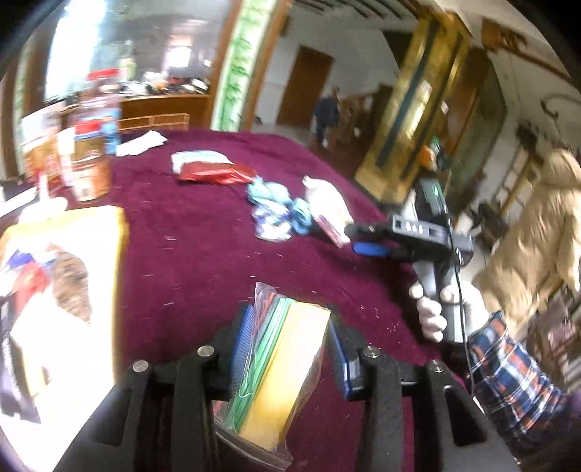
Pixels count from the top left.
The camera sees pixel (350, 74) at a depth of 382.4 centimeters.
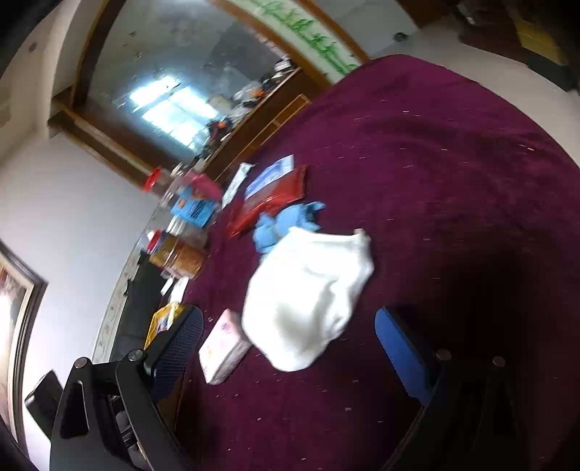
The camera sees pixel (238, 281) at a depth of 30.3 centimeters.
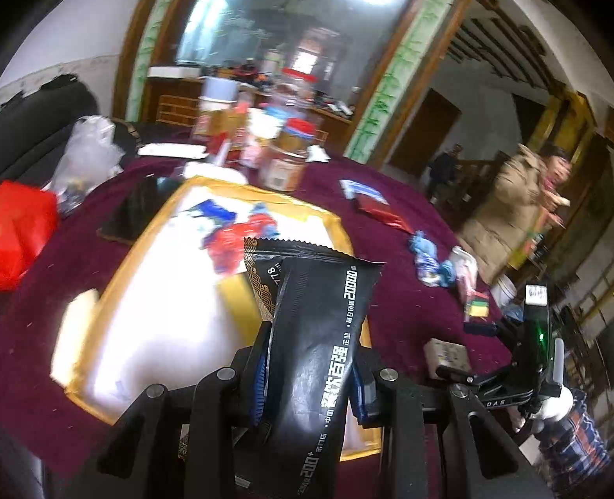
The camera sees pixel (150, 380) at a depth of 13.7 centimeters.
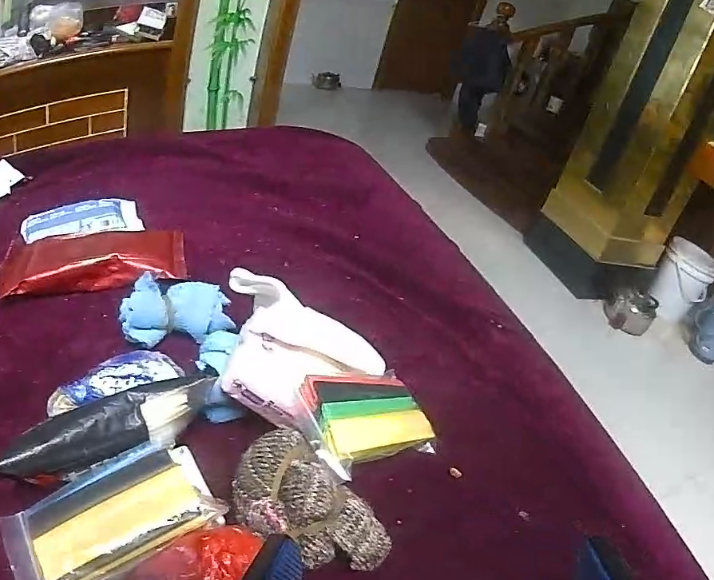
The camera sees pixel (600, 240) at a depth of 195.0 centimeters.
